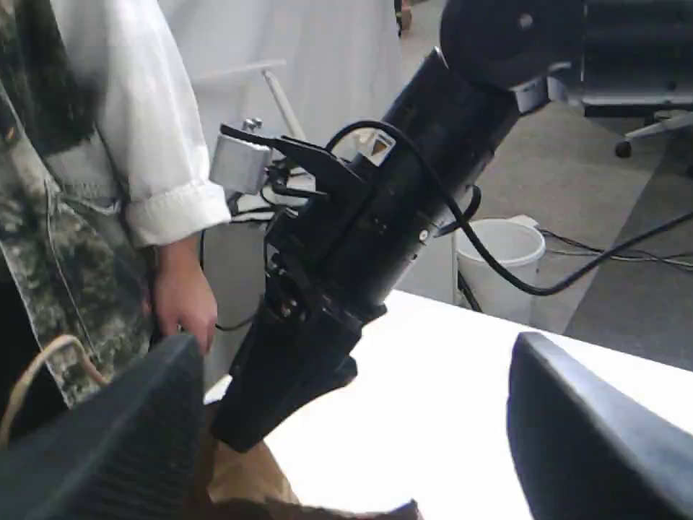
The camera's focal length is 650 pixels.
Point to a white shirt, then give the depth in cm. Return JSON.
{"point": [140, 130], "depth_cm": 59.8}
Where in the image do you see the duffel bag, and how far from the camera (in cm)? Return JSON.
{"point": null, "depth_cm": null}
